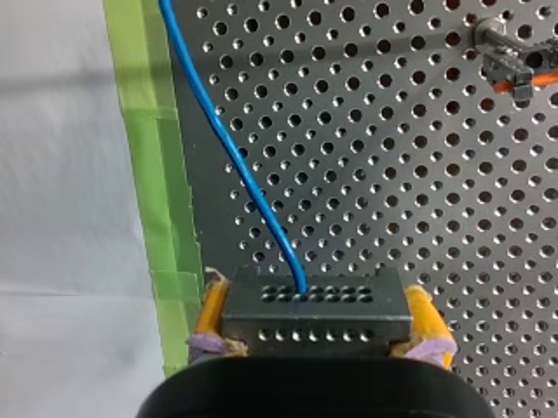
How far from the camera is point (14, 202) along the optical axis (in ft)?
1.427

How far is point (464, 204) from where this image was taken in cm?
34.1

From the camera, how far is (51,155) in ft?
1.330

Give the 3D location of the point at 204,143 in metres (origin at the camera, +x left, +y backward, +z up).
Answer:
(0.051, -0.367, 0.045)

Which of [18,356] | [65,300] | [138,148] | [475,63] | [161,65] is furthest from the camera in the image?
[18,356]

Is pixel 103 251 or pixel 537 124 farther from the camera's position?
pixel 103 251

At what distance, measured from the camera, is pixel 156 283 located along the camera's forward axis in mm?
420

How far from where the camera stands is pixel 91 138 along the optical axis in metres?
0.389

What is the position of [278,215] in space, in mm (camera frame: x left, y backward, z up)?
(1, -375, -4)

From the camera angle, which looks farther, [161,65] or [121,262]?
[121,262]

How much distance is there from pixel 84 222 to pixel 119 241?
0.031 m

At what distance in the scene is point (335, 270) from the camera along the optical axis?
1.253ft

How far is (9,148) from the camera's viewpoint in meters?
0.413

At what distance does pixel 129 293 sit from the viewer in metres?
0.434

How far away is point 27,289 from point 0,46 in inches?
8.09

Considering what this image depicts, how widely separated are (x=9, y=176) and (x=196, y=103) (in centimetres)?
17.4

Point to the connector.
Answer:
[314,323]

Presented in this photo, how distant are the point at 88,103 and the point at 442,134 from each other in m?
0.242
